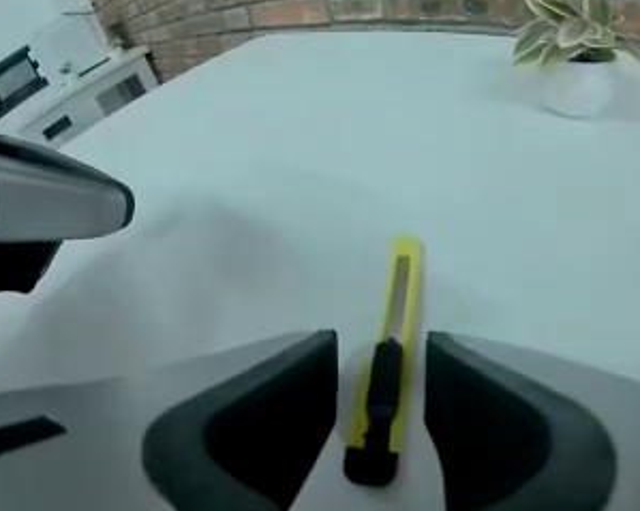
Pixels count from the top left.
1. Using depth, how far is the point at <208, 69> from the yellow utility knife at <399, 291>? [centimetres] Reply in plain English.
Roughly 51.8 cm.
2. What distance separates the point at <555, 118> from the camera? [centimetres] Reply in plain English.
Around 16.8 cm.
3. What distance separates the point at <279, 300> from the camera? [centimetres] Reply in plain English.
I'd say 15.4 cm.
